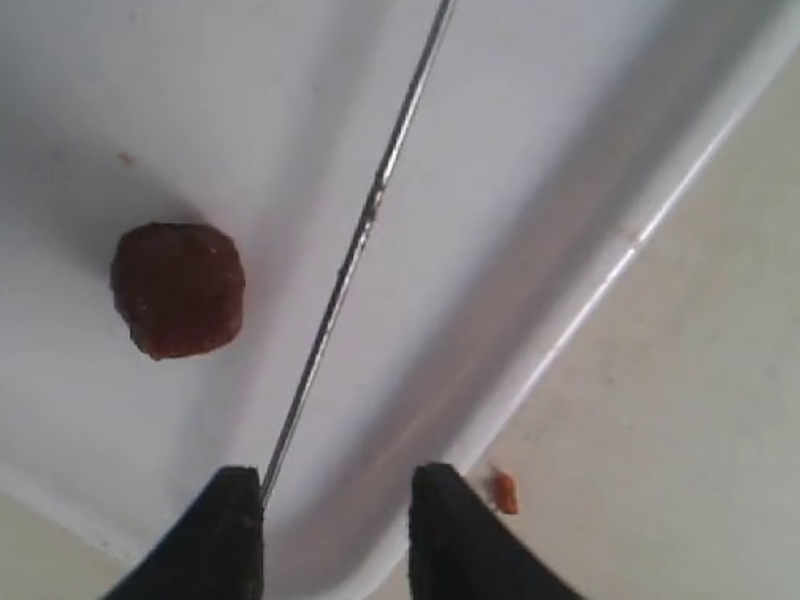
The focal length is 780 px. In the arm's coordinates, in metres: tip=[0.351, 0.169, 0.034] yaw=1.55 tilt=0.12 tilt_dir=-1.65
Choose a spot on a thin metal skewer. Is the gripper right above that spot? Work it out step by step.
Thin metal skewer: at (447, 5)
Where the gripper would land: (361, 394)
Offset right in the image ≈ 0.012 m
Offset up in the image ≈ 0.076 m
Image right, in the arm's axes = (cos(yaw), sin(yaw)) = (cos(1.55), sin(1.55)) = (0.021, 1.000)
Image up, in the arm's axes = (-sin(yaw), cos(yaw)) = (-1.000, 0.021)
Move = offset right × image right + offset up × image up = 0.012 × (0.021, 1.000) + 0.076 × (-1.000, 0.021) = (-0.076, 0.014) m
Goal = tip + move = (0.351, 0.169) + (-0.076, 0.014) = (0.275, 0.183) m
Distance to move = √((-0.076)² + 0.014²) = 0.077 m
Lined up (within 0.02 m)? 0.077 ≥ 0.02, so no
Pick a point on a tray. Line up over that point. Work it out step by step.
Tray: at (27, 108)
Where the gripper would land: (361, 394)
Offset right in the image ≈ -0.068 m
Offset up in the image ≈ 0.056 m
Image right, in the arm's axes = (cos(yaw), sin(yaw)) = (cos(1.55), sin(1.55)) = (0.021, 1.000)
Image up, in the arm's axes = (-sin(yaw), cos(yaw)) = (-1.000, 0.021)
Move = offset right × image right + offset up × image up = -0.068 × (0.021, 1.000) + 0.056 × (-1.000, 0.021) = (-0.057, -0.067) m
Goal = tip + move = (0.351, 0.169) + (-0.057, -0.067) = (0.294, 0.102) m
Distance to move = √((-0.057)² + (-0.067)²) = 0.088 m
Lined up already (within 0.02 m)? 0.088 ≥ 0.02, so no
